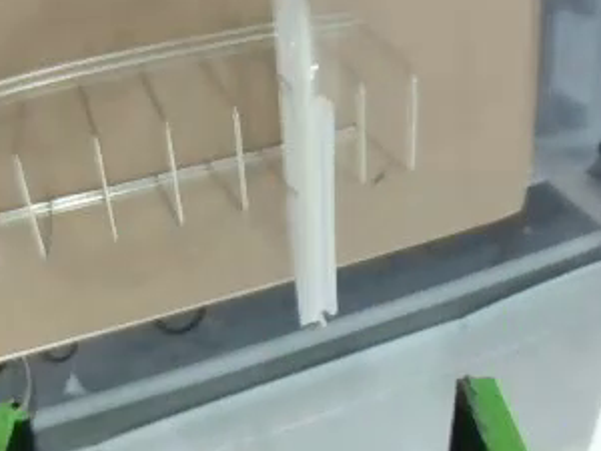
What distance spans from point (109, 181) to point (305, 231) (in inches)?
7.07

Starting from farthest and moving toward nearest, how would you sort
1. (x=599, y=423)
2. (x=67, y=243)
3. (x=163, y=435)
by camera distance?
(x=163, y=435) → (x=599, y=423) → (x=67, y=243)

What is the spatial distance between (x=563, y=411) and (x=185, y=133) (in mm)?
1407

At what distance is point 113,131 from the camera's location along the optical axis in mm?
463

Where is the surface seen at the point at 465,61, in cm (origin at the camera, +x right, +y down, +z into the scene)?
(12.5, -12.4, 53.2)

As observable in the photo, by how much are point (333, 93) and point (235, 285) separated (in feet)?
0.543

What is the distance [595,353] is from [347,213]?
1414 mm

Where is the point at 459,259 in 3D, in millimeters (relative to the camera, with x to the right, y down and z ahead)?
(422, 88, 1903)

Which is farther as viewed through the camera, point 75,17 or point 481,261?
point 481,261

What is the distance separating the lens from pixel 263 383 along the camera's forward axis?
1784mm

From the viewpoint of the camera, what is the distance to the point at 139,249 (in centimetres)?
51.2

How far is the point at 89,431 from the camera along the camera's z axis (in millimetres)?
1681

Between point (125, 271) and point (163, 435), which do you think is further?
point (163, 435)

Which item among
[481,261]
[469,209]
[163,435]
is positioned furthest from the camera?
[481,261]

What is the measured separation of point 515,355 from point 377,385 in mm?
363

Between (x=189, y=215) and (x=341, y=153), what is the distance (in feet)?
0.392

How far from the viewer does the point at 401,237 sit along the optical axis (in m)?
0.594

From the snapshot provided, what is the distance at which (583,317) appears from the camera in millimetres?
1849

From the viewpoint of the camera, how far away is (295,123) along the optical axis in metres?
0.341

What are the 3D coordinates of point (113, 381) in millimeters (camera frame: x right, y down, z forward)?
(-452, 378, 1700)

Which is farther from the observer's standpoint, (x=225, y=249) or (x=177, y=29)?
(x=225, y=249)

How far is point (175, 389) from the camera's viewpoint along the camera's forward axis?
1748mm

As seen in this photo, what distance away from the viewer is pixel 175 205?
1.643 feet
